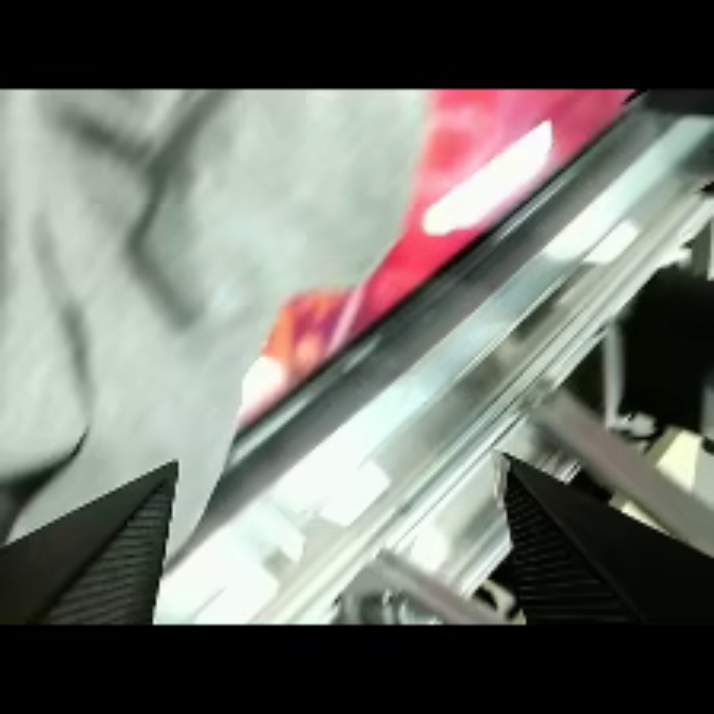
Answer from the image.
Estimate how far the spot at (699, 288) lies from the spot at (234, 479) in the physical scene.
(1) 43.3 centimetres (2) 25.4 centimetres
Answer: 1
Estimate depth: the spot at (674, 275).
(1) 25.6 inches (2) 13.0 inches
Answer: 1
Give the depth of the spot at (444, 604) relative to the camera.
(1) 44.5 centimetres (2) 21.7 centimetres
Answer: 1
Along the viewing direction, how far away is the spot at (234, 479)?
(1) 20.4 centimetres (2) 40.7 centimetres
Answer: 2
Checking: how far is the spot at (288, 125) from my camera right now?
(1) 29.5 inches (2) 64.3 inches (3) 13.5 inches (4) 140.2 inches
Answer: 3
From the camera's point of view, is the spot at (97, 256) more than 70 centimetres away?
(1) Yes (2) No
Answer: 2
